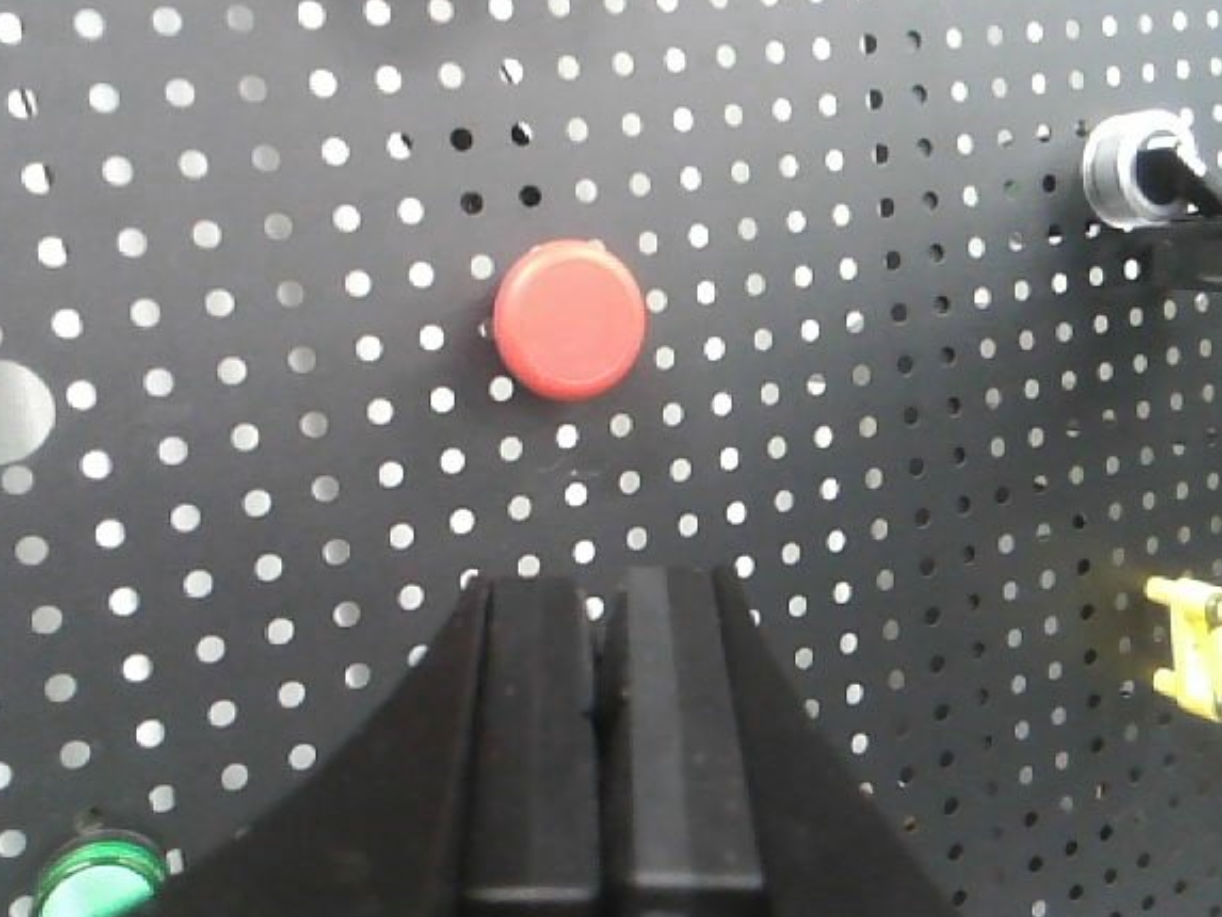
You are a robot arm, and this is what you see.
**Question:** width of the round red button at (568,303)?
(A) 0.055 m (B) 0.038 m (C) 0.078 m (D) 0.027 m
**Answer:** (B) 0.038 m

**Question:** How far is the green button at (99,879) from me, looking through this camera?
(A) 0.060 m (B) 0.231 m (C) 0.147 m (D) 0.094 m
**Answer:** (B) 0.231 m

